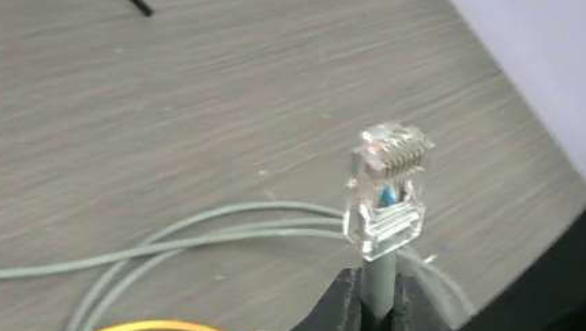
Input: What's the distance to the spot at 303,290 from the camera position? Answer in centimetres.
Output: Its depth is about 45.8 cm.
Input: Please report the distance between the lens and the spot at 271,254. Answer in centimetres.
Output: Its depth is about 46.6 cm.
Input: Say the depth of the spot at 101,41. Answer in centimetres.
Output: It's 51.5 cm away.
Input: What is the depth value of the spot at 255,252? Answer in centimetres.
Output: 46.2 cm, roughly.
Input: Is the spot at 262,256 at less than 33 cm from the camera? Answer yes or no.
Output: no
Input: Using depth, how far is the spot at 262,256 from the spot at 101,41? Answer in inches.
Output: About 8.6 in, straight-line.
